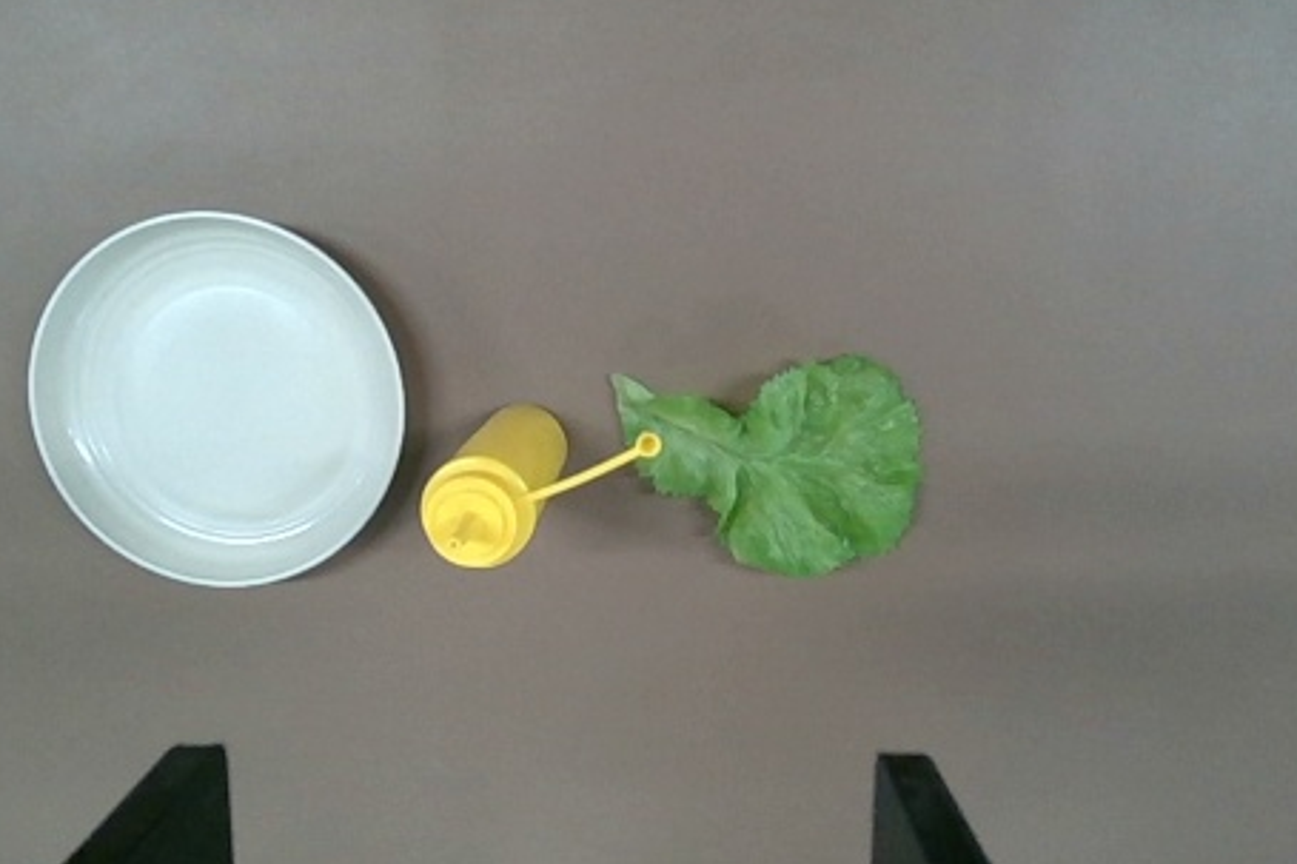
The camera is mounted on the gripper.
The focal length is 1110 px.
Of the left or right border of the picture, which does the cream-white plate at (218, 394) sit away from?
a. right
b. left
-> a
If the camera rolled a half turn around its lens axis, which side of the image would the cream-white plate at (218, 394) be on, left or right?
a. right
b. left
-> a
